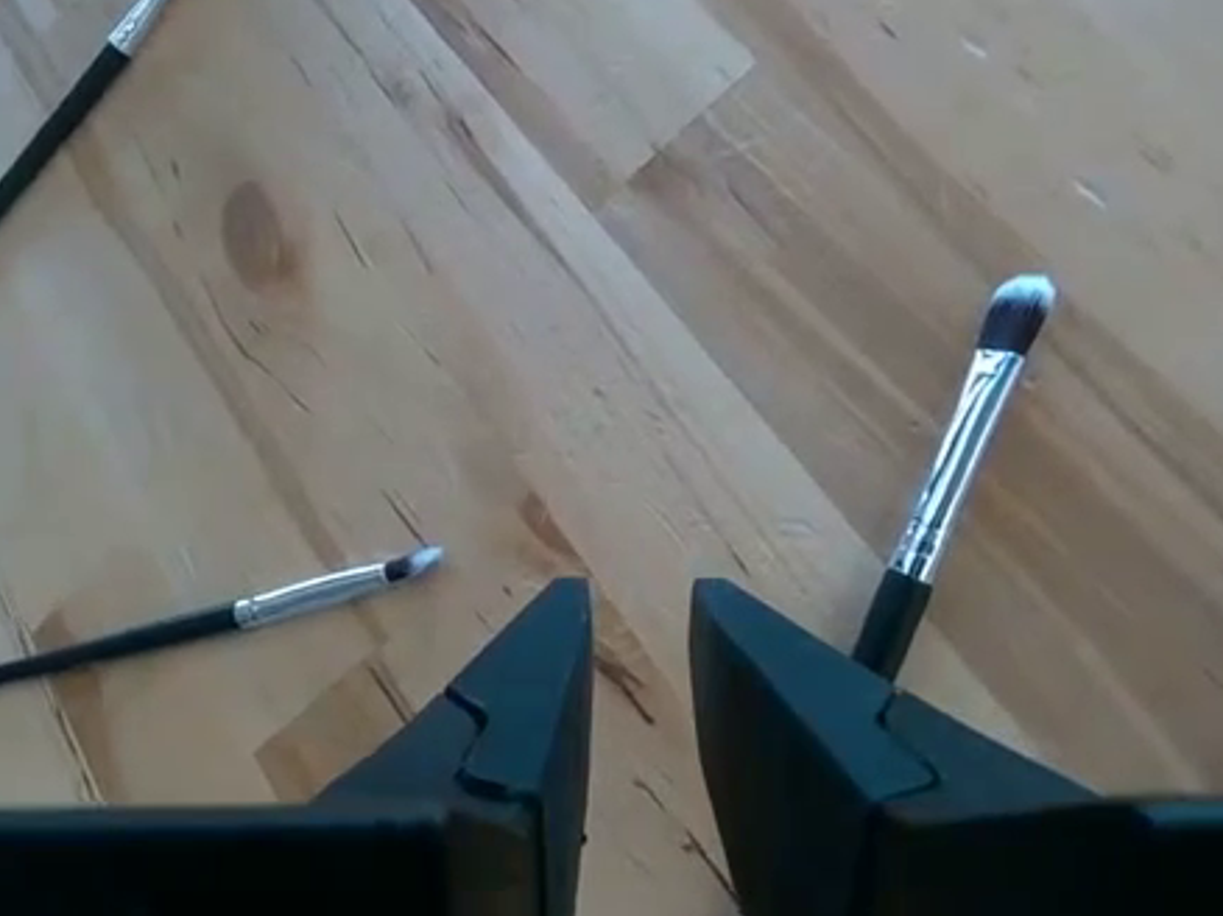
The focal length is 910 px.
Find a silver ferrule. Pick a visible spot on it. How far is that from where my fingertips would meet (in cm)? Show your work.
Where the fingertips would meet: pixel (650, 615), depth ~ 10.9 cm
Silver ferrule: pixel (992, 372), depth ~ 14.9 cm
Ahead = object depth - fingertip depth = 14.9 - 10.9 = 4.0 cm
Right of the fingertips ~ 6.0 cm
Down from the fingertips ~ -3.3 cm
Straight-line distance = sqrt(ahead**2 + right**2 + down**2) = sqrt(4.0**2 + 6.0**2 + (-3.3)**2) = 7.9 cm
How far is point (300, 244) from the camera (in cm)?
21.3
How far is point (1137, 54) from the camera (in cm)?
15.1
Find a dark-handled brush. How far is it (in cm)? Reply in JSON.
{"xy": [316, 593], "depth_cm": 19.6}
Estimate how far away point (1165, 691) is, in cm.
13.8
